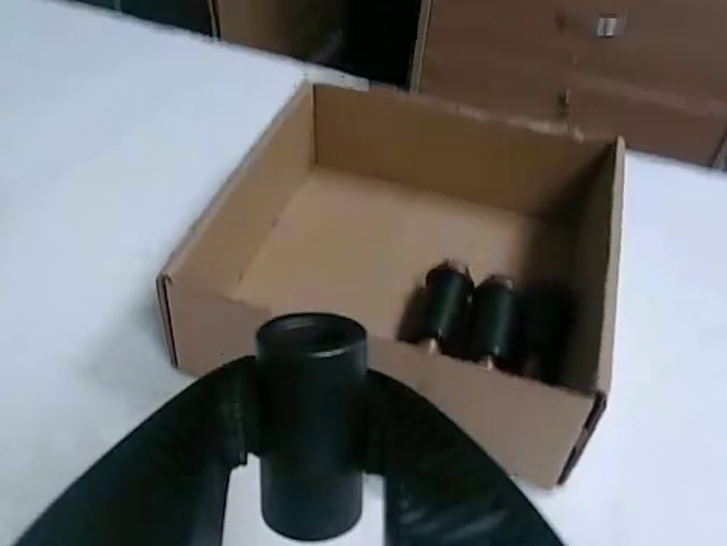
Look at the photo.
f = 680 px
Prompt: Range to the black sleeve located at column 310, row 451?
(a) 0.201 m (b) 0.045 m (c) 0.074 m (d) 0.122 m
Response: (d) 0.122 m

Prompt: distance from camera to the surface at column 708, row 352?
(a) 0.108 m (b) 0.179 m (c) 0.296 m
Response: (c) 0.296 m

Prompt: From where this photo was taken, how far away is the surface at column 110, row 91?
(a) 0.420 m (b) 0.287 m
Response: (a) 0.420 m

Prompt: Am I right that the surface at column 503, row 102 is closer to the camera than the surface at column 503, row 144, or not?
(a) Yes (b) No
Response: (b) No

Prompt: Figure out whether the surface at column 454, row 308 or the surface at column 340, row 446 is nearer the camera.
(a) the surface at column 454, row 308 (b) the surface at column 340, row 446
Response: (b) the surface at column 340, row 446

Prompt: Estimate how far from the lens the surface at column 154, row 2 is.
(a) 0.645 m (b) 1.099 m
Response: (b) 1.099 m

